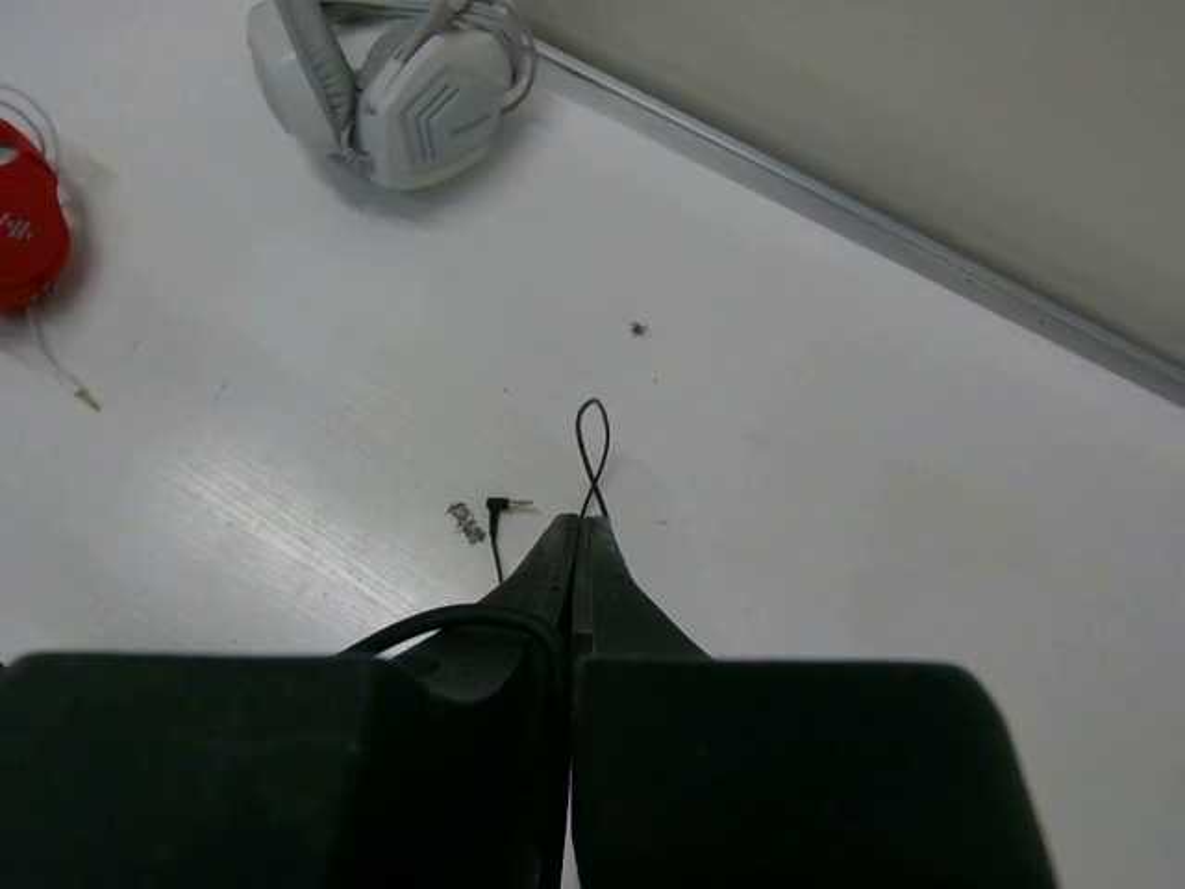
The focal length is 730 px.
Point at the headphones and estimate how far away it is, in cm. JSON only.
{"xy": [410, 119], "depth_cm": 43.5}
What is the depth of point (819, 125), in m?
0.514
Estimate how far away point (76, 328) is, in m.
0.450
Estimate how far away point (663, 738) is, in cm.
3.1
